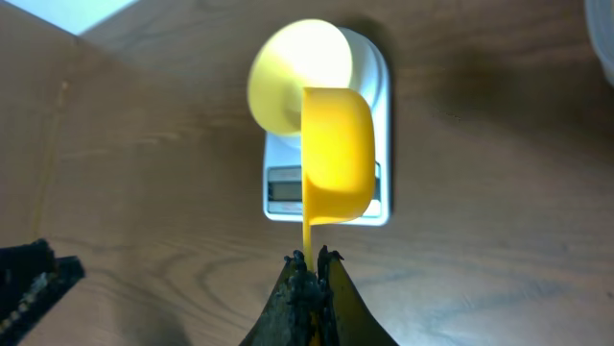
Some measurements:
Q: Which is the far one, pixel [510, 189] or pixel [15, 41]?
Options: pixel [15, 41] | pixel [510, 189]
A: pixel [15, 41]
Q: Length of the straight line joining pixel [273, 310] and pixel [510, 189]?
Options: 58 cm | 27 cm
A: 27 cm
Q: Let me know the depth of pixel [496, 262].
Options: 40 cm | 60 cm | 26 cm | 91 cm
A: 26 cm
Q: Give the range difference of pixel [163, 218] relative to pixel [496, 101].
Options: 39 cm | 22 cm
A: 22 cm
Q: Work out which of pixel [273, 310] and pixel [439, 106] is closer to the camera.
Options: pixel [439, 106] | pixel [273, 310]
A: pixel [273, 310]
